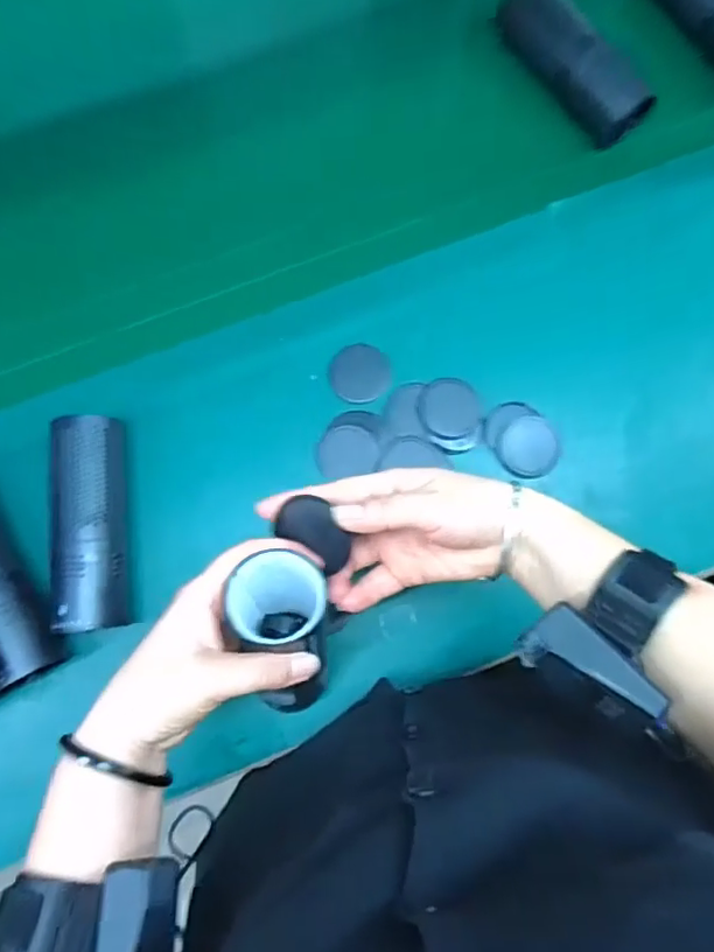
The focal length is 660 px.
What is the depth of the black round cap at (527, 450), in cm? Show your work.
Endpoints: (527, 413), (527, 479)
True span ≈ 5.5 cm
Span in pixels = 479 - 413 = 66 px
Distance from the camera = focal length · true span / span in pixels = 660 · 5.5 / 66 = 55.0 cm
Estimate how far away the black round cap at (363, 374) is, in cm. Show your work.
Endpoints: (327, 374), (391, 374)
True span ≈ 5.5 cm
Span in pixels = 391 - 327 = 64 px
Distance from the camera = focal length · true span / span in pixels = 660 · 5.5 / 64 = 56.7 cm
